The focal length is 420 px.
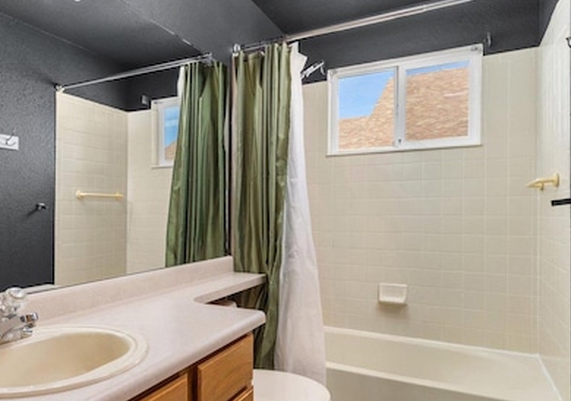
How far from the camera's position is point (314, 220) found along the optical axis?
9.84 ft

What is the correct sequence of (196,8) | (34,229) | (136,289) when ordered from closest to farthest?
(34,229) < (136,289) < (196,8)

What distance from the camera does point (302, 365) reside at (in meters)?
2.06

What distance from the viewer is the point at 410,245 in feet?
9.04

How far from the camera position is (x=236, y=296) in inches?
87.3

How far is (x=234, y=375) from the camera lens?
1.23m

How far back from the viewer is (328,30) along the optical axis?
232cm

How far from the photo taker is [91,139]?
152 centimetres

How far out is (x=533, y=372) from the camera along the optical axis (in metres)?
2.33

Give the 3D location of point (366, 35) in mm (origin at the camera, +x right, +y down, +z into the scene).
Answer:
(493, -1044, 2902)

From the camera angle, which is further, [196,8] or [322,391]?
[196,8]

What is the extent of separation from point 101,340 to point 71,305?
0.32 meters

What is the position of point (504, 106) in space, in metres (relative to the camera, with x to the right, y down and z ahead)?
(1.21, -0.52, 2.65)

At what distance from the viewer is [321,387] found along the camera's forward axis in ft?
5.66

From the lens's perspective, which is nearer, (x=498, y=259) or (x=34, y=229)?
(x=34, y=229)

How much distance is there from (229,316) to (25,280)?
0.66 metres

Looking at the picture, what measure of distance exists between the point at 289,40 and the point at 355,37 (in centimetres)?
68

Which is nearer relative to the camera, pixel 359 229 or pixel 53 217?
pixel 53 217

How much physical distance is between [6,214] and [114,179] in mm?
520

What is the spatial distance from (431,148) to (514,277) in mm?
875

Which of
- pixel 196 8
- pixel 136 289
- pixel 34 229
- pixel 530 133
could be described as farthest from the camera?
pixel 530 133

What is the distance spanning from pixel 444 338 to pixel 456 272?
41cm

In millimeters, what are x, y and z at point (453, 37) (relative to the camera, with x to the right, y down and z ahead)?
(966, -956, 2777)
